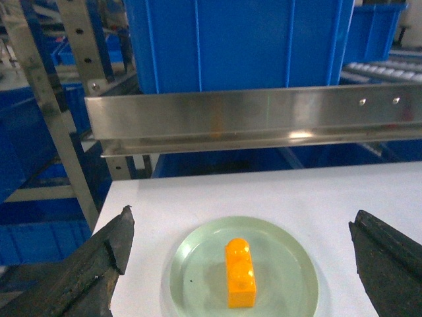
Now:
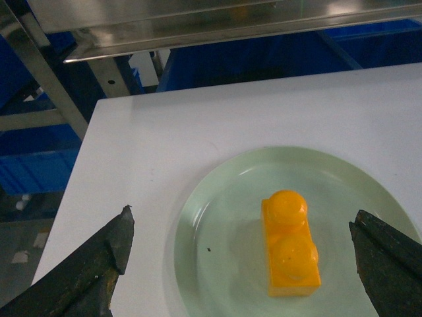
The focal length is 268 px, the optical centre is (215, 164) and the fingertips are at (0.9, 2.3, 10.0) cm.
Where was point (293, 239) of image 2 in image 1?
[241, 264]
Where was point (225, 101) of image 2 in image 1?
[204, 186]
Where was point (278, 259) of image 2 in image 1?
[232, 275]
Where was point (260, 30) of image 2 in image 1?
[230, 145]
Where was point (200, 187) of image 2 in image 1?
[187, 240]
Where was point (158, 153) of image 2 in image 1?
[156, 219]
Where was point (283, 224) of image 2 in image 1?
[235, 256]
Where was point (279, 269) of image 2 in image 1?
[233, 281]
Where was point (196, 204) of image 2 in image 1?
[184, 251]
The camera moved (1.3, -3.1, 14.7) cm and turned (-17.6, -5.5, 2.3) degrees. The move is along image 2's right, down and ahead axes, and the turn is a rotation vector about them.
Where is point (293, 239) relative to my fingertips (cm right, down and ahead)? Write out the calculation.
Same point in image 1: (241, 264)
Lens distortion: small
With the camera's turn undone = (241, 264) rotated by (17.6, 5.5, -2.3) degrees = (267, 177)
Disparity in y = 177 - 239 = -62 px
Pixels from centre = 177 - 164 = 13 px
Depth = (focal length · move down - pixels from centre · move ahead) / disparity = (268 · (-3.1) - 13 · 14.7) / (-62) = (-830.8 - 191.1) / (-62) = -1021.9 / (-62) = 16.5 cm
Right of the camera = (x - centre x) · depth / focal length = (293 - 215) · 16.5 / 268 = 4.8 cm
Down from the camera = (y - centre y) · depth / focal length = (239 - 164) · 16.5 / 268 = 4.6 cm
From the fingertips = (right, down, depth) - fingertips = (4.8, 4.6, 16.5) - (0.9, 2.3, 10.0) = (3.9, 2.3, 6.5) cm
Would the fingertips close on that exact spot? no
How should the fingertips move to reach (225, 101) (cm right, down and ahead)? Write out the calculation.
Same point in image 1: (204, 186)
Lens distortion: small
With the camera's turn undone = (204, 186) rotated by (17.6, 5.5, -2.3) degrees = (229, 102)
Disparity in x = 229 - 225 = 4 px, too small to triangulate
Depth by eye ≈ 33.9 cm
Right of the camera = (x - centre x) · depth / focal length = (225 - 215) · 33.9 / 268 = 1.3 cm
Down from the camera = (y - centre y) · depth / focal length = (101 - 164) · 33.9 / 268 = -8.0 cm
From the fingertips = (right, down, depth) - fingertips = (1.3, -8.0, 33.9) - (0.9, 2.3, 10.0) = (0.4, -10.3, 23.9) cm
Would the fingertips close on that exact spot? no
